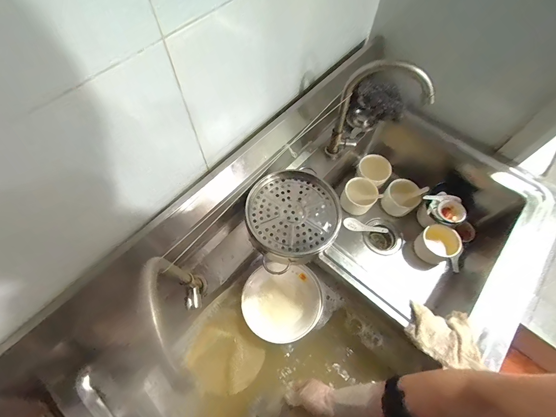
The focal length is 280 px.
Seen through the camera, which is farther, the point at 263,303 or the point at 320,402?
the point at 263,303

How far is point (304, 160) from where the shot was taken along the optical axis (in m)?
0.69

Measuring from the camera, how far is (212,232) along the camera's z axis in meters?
0.60

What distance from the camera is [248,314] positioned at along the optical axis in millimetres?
596

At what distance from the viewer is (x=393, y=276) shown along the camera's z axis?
754 millimetres

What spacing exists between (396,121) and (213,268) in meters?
0.58

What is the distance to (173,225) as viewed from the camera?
49.3cm

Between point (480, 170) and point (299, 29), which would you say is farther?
point (480, 170)

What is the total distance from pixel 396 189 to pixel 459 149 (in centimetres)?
19.2

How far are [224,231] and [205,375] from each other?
0.925 ft

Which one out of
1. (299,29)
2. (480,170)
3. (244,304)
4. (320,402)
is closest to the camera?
(320,402)

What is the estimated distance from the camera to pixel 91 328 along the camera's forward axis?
0.48 metres

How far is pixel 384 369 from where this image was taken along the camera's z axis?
1.820 ft

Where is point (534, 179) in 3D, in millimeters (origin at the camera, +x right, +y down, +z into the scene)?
(620, -70, 674)

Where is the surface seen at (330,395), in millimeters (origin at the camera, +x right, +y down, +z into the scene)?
(86, 309, 460)

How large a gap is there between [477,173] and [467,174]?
24mm

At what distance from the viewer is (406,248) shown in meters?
0.77

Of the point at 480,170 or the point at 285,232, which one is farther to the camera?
the point at 480,170

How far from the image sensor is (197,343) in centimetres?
56.4

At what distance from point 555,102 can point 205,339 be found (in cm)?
83.8

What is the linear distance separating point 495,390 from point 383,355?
0.934 feet

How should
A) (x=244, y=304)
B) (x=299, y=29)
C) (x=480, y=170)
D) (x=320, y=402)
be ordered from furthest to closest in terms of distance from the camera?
(x=480, y=170), (x=244, y=304), (x=299, y=29), (x=320, y=402)

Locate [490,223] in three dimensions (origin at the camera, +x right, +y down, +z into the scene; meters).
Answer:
(0.568, 0.041, 0.744)
